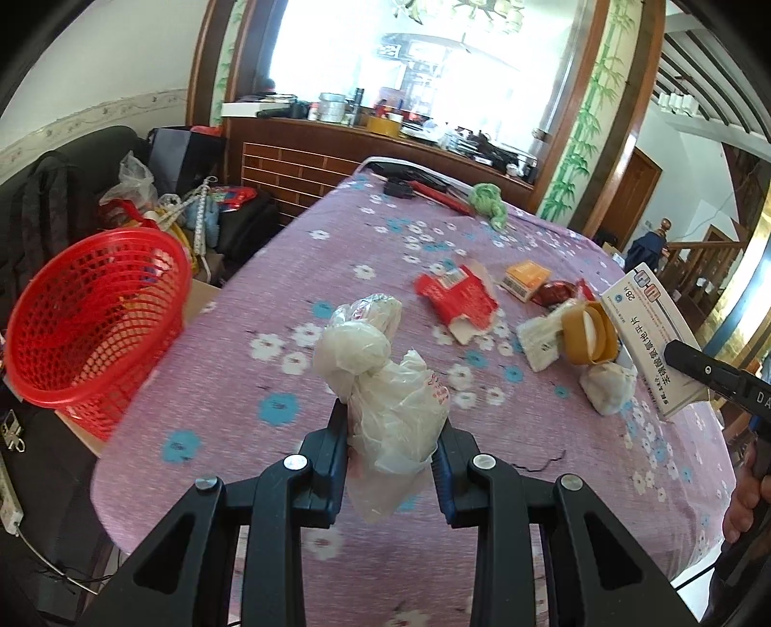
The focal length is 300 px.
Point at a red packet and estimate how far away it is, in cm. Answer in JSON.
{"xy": [461, 297], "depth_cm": 29.2}
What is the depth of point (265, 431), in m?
0.161
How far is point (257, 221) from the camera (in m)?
0.913
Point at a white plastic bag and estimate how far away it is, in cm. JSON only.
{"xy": [397, 403], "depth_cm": 9.4}
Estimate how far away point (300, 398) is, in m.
0.187
